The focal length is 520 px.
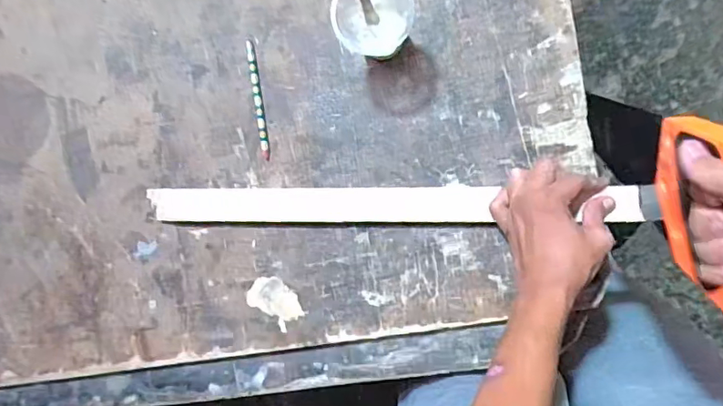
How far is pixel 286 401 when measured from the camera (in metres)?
1.393

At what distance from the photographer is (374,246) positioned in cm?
55.5

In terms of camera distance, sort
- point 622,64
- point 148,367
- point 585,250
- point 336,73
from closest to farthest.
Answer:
point 585,250
point 336,73
point 148,367
point 622,64

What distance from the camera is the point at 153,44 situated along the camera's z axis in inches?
22.35

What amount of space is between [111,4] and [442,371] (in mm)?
545

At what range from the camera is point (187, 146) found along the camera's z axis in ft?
1.882

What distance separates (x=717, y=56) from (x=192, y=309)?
4.049 feet

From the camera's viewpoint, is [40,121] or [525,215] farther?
[40,121]

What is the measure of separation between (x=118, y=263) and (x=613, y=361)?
0.604m

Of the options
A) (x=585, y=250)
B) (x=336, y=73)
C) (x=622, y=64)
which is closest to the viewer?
(x=585, y=250)

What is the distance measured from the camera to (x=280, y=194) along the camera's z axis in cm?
56.2

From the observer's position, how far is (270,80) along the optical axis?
0.556 meters

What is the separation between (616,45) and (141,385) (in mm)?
1183

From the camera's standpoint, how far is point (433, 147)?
54.3 centimetres

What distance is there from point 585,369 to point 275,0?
56.4cm

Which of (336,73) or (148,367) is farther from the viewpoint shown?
(148,367)

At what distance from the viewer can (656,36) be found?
3.882ft

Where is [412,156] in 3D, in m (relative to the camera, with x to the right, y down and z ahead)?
(0.053, -0.049, 0.547)

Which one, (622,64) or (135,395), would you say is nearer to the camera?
(135,395)

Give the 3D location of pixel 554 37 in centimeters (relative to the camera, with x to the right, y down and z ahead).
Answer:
(19.3, -16.4, 51.7)

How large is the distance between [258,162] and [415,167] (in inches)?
6.73

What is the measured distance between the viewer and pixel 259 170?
1.863 ft

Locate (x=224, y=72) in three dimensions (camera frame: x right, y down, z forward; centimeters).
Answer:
(-14.8, -14.1, 56.1)
